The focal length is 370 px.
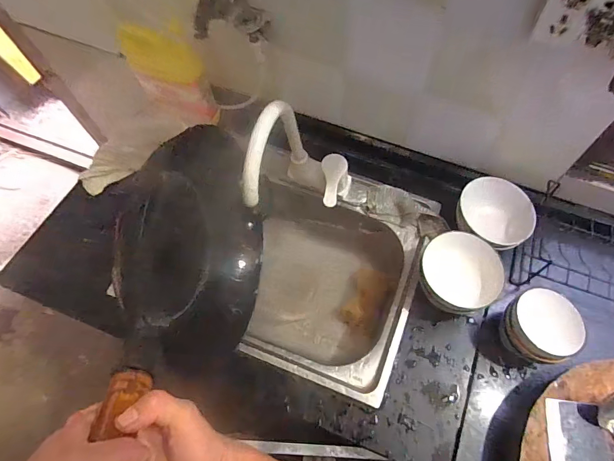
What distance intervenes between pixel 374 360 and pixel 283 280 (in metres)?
0.324

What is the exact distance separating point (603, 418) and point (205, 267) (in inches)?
26.02

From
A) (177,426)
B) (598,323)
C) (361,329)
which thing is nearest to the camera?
(177,426)

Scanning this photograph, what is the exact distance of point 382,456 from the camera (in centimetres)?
55.1

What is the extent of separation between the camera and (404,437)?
561 mm

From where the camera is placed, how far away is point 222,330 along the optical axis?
66.8 cm

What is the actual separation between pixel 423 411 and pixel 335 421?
14.4 cm

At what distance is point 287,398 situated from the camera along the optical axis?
1.989 ft

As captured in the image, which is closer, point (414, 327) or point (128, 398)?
point (128, 398)

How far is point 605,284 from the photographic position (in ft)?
1.898

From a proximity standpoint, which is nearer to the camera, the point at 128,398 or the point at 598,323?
the point at 128,398

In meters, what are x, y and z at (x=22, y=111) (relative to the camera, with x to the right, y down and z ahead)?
(-1.259, -0.533, 1.789)

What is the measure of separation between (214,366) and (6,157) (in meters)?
1.622

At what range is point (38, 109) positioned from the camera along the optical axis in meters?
1.795

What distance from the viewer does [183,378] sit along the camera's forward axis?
2.113 feet

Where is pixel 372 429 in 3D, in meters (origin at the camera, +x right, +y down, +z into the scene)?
(0.105, 0.314, 0.569)

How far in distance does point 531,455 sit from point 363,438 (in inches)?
9.38

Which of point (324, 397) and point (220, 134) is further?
point (220, 134)

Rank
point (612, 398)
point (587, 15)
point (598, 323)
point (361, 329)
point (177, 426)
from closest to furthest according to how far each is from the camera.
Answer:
point (177, 426)
point (587, 15)
point (612, 398)
point (598, 323)
point (361, 329)

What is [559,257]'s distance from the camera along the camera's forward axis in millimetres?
612

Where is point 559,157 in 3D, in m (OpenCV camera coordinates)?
(0.428, -0.124, 0.578)

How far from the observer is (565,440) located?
18.53 inches

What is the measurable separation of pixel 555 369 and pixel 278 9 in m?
0.785
